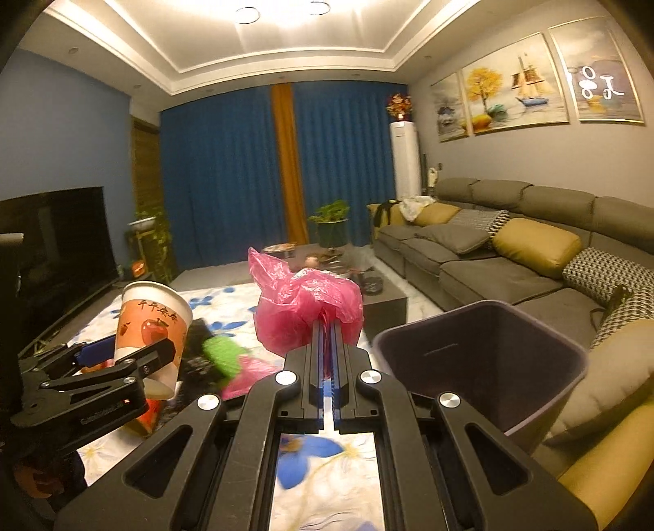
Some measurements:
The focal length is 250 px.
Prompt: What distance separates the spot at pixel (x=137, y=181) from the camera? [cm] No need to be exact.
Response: 226 cm.

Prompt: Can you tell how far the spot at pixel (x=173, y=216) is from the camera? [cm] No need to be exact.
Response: 310 cm.

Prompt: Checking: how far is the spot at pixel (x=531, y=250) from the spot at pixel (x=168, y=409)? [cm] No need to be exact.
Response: 175 cm.

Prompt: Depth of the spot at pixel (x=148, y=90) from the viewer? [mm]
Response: 1865 mm.

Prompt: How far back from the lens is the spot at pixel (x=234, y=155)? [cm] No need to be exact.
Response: 303 cm.

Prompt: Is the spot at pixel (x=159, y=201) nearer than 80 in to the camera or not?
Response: Nope.

